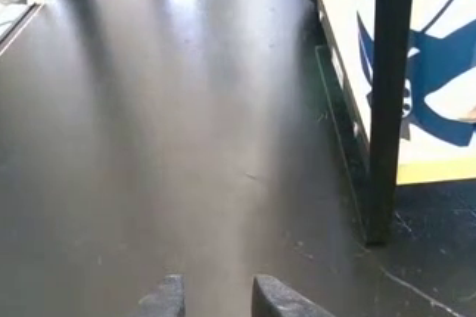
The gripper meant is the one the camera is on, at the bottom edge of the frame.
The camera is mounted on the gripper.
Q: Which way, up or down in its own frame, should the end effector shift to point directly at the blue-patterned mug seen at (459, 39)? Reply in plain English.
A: Move the gripper up.
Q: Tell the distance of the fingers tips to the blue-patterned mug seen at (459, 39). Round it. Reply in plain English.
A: Looks like 11cm.
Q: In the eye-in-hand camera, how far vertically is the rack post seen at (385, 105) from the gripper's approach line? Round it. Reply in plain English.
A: Should be 4cm up.
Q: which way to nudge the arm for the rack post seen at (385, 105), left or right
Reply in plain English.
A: Easy: right.
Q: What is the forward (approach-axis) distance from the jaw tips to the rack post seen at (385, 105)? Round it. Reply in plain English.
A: Roughly 8cm.
